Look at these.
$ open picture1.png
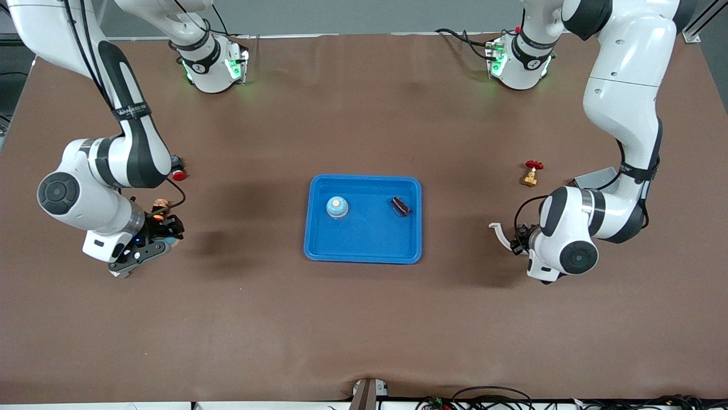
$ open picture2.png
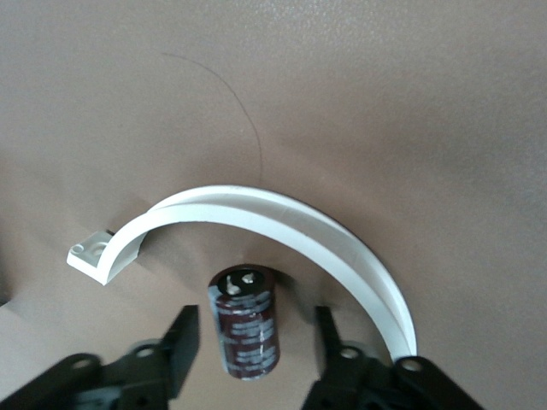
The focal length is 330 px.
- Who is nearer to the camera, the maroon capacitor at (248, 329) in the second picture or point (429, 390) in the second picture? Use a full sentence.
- Measured from the camera, the closer of the maroon capacitor at (248, 329) in the second picture and point (429, 390) in the second picture is point (429, 390) in the second picture.
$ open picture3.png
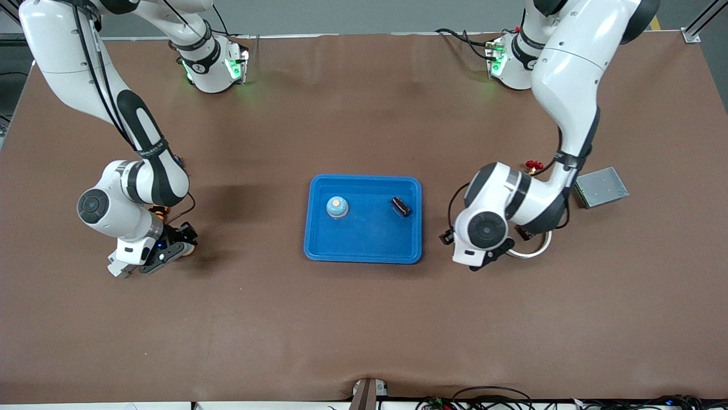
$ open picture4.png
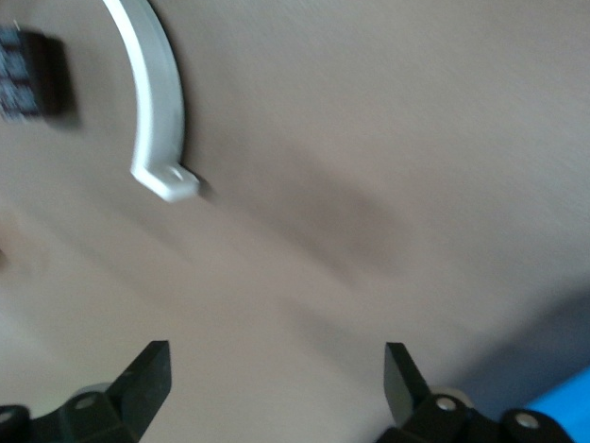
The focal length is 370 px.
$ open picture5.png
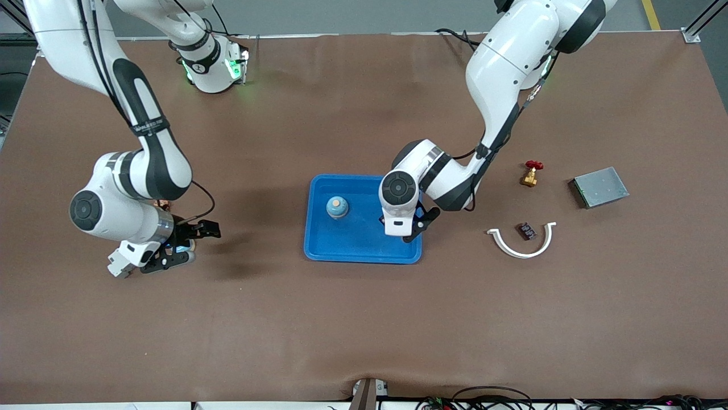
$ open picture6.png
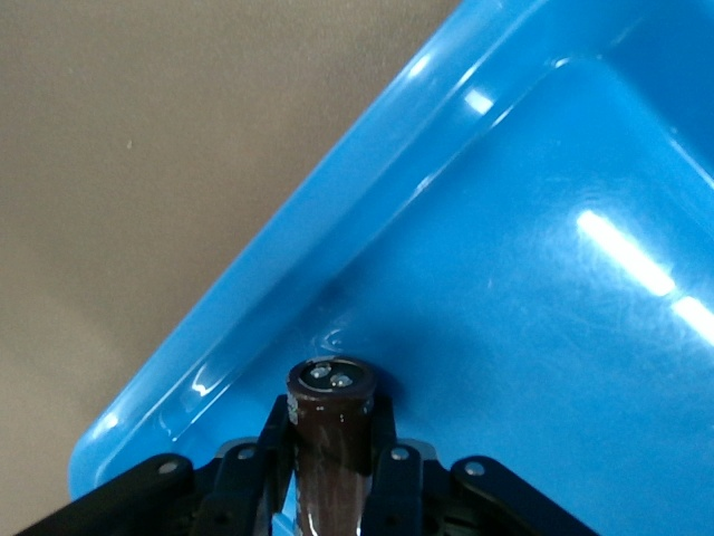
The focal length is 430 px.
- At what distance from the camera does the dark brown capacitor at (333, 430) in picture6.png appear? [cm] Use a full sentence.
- The distance between the lens and the dark brown capacitor at (333, 430) in picture6.png is 13.0 centimeters.
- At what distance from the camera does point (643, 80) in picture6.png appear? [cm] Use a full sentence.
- Along the camera's viewing axis, point (643, 80) in picture6.png is 11.4 centimeters out.
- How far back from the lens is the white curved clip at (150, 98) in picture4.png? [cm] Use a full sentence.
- From where the picture was taken, the white curved clip at (150, 98) in picture4.png is about 17.5 centimeters away.
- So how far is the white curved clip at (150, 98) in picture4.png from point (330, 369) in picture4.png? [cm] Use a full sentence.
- The segment joining the white curved clip at (150, 98) in picture4.png and point (330, 369) in picture4.png has a length of 18.3 centimeters.
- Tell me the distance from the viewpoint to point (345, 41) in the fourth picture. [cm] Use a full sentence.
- From the lens, point (345, 41) in the fourth picture is about 16.2 centimeters away.
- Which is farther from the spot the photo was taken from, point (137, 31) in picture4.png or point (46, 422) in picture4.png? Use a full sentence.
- Of point (137, 31) in picture4.png and point (46, 422) in picture4.png, the more distant from the viewpoint is point (137, 31) in picture4.png.
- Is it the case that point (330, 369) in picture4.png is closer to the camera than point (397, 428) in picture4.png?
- no
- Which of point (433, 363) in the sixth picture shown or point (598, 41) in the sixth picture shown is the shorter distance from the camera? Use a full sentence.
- Comparing how far point (433, 363) in the sixth picture shown and point (598, 41) in the sixth picture shown are from the camera, the nearer is point (598, 41) in the sixth picture shown.
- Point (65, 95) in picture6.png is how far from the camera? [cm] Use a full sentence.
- The camera sees point (65, 95) in picture6.png at a depth of 15.5 centimeters.
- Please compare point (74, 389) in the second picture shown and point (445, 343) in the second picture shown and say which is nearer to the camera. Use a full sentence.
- Between point (74, 389) in the second picture shown and point (445, 343) in the second picture shown, the lens is nearest to point (74, 389) in the second picture shown.
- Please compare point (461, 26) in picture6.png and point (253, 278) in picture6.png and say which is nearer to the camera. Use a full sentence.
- Of point (461, 26) in picture6.png and point (253, 278) in picture6.png, nearest the camera position is point (461, 26) in picture6.png.
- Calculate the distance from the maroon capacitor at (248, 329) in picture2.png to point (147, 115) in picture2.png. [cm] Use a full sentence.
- The vector from the maroon capacitor at (248, 329) in picture2.png to point (147, 115) in picture2.png has a length of 10.3 centimeters.
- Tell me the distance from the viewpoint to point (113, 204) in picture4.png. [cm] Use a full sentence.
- Point (113, 204) in picture4.png is at a depth of 23.4 centimeters.
